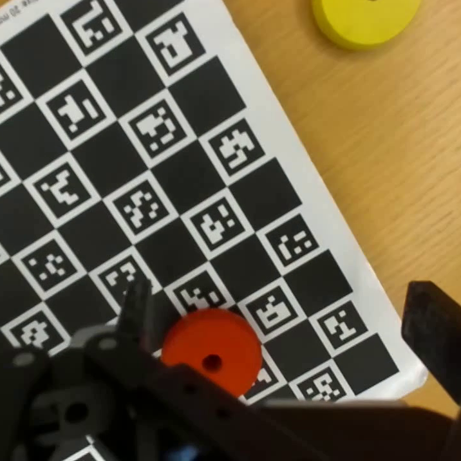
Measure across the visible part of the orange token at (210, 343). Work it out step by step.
Actual size ≈ 3.5 cm
Edge pixels: (173, 326), (261, 367)
Size in pixels = √((261 − 173)² + (367 − 326)²) = 97 px
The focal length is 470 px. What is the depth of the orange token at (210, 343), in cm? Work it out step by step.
Depth = focal length × actual size / size in pixels = 470 × 3.5 / 97 = 17.0 cm
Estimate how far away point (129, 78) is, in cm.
15.8
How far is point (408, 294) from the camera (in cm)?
15.7
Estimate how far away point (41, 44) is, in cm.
15.5
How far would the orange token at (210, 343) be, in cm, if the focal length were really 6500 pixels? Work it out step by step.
Depth = focal length × actual size / size in pixels = 6500 × 3.5 / 97 = 234.5 cm
